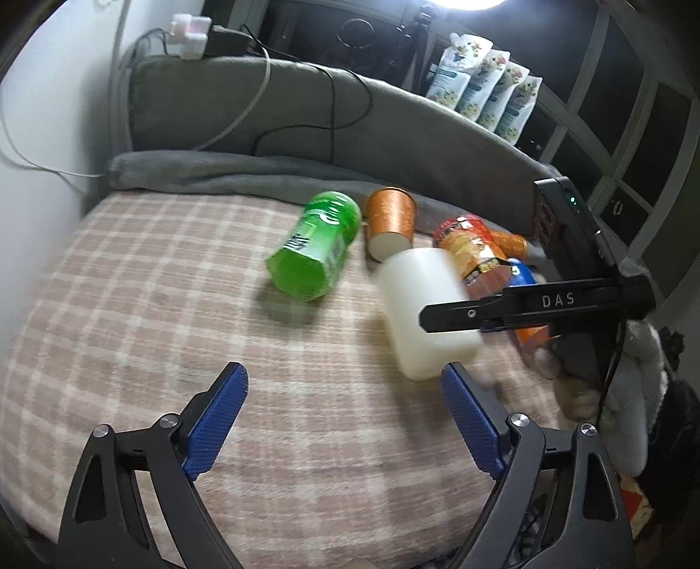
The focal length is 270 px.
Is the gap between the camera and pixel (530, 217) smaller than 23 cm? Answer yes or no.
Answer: No.
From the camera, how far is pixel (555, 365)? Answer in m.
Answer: Around 0.138 m.
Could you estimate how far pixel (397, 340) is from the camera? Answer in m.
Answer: Around 0.199 m.
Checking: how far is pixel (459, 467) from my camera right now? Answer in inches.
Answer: Around 6.6 in.
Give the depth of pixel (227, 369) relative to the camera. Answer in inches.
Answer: Around 4.0 in.
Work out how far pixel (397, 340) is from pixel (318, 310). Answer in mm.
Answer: Around 79 mm.
